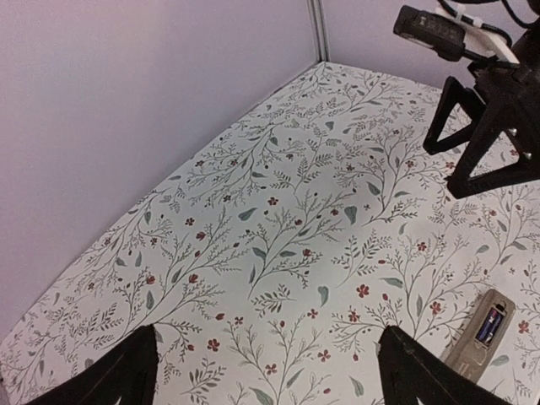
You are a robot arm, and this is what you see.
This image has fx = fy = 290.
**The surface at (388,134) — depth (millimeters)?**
roughly 508mm

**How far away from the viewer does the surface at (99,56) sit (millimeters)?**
roughly 374mm

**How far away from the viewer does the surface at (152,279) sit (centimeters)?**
roughly 40.6cm

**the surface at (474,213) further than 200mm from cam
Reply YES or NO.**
YES

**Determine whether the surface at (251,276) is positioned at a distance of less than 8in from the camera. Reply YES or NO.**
NO

